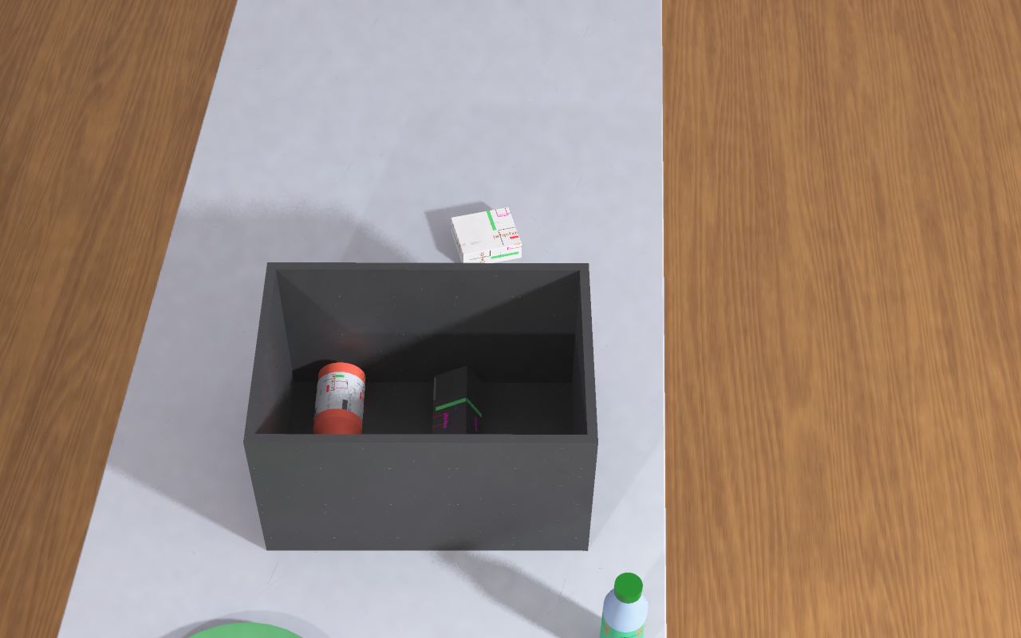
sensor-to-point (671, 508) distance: 2.76 m.
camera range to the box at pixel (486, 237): 2.07 m.
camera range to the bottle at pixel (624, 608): 1.59 m.
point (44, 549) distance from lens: 2.69 m.
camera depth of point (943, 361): 2.99 m.
